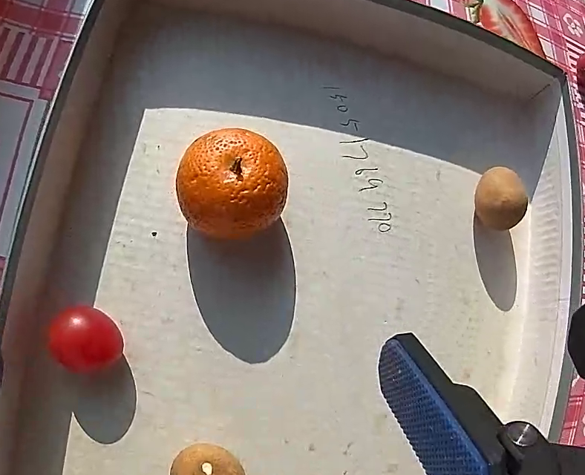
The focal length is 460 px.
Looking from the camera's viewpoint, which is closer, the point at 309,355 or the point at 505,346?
the point at 309,355

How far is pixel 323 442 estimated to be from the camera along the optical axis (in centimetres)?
16.0

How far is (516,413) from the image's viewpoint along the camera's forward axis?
183 millimetres

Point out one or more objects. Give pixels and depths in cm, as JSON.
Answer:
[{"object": "shallow white tray", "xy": [334, 16], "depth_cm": 17.6}, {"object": "tan longan", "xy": [499, 198], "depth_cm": 17.3}, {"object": "red cherry tomato", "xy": [83, 337], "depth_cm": 12.9}, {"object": "orange mandarin", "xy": [231, 182], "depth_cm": 13.6}]

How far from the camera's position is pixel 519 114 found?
209mm

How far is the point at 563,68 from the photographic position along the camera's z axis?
0.777 feet

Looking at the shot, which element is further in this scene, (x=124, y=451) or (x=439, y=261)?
(x=439, y=261)

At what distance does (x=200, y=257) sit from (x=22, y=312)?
0.212 ft

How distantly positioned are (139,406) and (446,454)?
10.8 cm

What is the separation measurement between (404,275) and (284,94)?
0.281 ft

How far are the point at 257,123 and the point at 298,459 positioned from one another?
0.13 m

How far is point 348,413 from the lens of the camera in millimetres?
164

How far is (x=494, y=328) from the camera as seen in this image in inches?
7.35

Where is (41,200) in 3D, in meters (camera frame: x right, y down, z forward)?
(-0.077, -0.011, 0.127)

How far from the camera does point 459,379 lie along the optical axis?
0.18 metres

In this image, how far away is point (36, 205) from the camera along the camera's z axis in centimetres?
12.3

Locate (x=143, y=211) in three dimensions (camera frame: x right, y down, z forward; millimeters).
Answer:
(-53, -9, 158)

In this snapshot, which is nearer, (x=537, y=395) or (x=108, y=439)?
(x=108, y=439)
